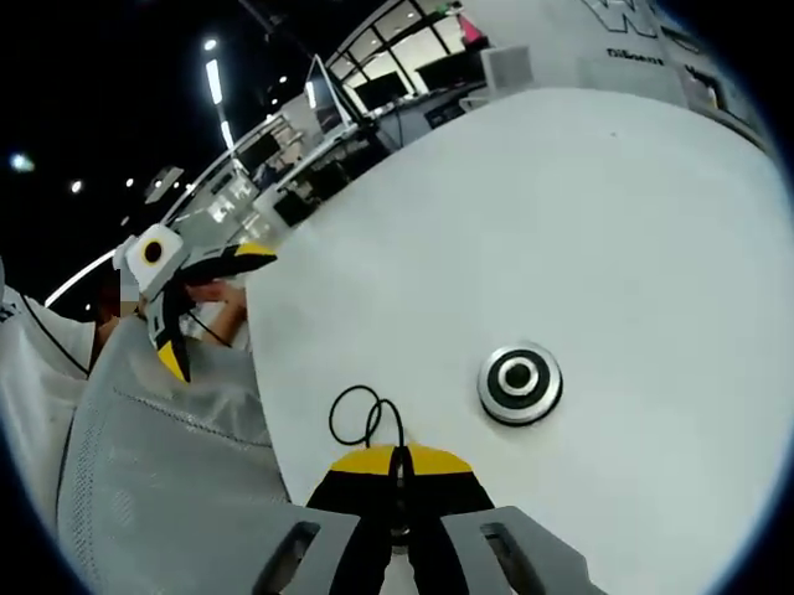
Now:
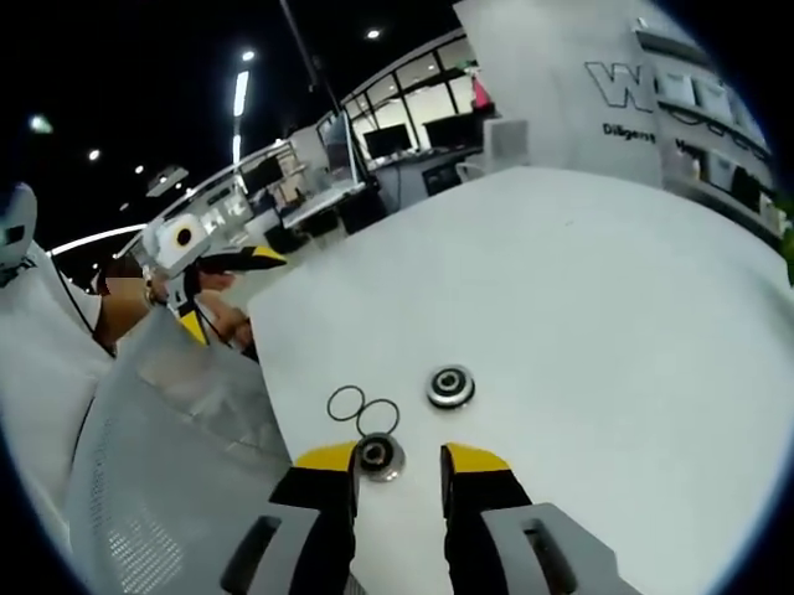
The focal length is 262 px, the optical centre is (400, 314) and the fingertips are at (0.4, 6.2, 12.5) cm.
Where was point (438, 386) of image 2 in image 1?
[500, 385]
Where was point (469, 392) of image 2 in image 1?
[556, 393]
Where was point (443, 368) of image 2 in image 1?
[506, 352]
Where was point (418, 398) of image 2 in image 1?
[467, 405]
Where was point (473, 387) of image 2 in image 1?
[560, 383]
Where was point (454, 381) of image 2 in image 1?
[530, 374]
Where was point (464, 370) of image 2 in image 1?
[543, 352]
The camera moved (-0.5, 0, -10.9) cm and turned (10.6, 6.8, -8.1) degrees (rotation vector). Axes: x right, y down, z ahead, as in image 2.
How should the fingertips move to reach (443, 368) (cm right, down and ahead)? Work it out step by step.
Same point in image 1: (506, 352)
Lens distortion: small
Corrected for the turn = (506, 352) rotated by (-10.6, -6.8, 8.1) degrees = (466, 414)
Shift in y = 414 − 368 = 46 px
Pixels from centre = 414 − 314 = 100 px
Depth = (focal length × move down − pixels from centre × move ahead) ÷ shift = (262 × 0 − 100 × (-10.9)) ÷ 46 = (0 − (-1090)) ÷ 46 = 1090 ÷ 46 = 23.7 cm
Right of the camera ≈ 4.0 cm
Down from the camera ≈ 5.0 cm
From the fingertips = (right, down, depth) − fingertips = (4.0, 5.0, 23.7) − (0.4, 6.2, 12.5) = (3.6, -1.2, 11.2) cm
Would the fingertips close on that exact spot? no
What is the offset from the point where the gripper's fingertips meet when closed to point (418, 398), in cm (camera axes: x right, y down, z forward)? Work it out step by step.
Same point in image 1: (467, 405)
Lens distortion: small
Corrected for the turn = (467, 405) rotated by (-10.6, -6.8, 8.1) degrees = (421, 468)
Shift in y = 468 − 398 = 70 px
Pixels from centre = 468 − 314 = 154 px
Depth = (focal length × move down − pixels from centre × move ahead) ÷ shift = (262 × 0 − 154 × (-10.9)) ÷ 70 = (0 − (-1678.6)) ÷ 70 = 1678.6 ÷ 70 = 24.0 cm
Right of the camera ≈ 1.7 cm
Down from the camera ≈ 8.0 cm
From the fingertips = (right, down, depth) − fingertips = (1.7, 8.0, 24.0) − (0.4, 6.2, 12.5) = (1.3, 1.8, 11.5) cm
Would the fingertips close on that exact spot? no
